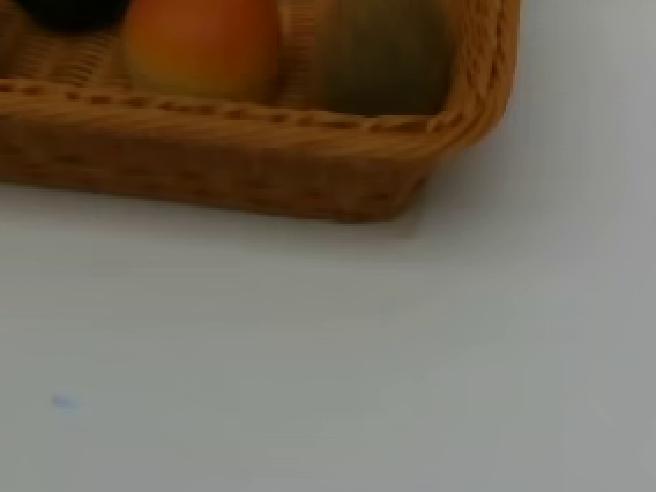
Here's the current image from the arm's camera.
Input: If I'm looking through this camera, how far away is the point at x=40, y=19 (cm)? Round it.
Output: About 63 centimeters
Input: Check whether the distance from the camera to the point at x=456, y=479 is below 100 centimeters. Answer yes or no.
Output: Yes
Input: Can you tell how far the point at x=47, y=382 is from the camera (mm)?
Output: About 491 millimeters
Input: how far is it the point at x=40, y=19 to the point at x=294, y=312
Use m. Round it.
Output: About 0.20 meters
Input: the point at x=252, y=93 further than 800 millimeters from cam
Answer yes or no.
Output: No
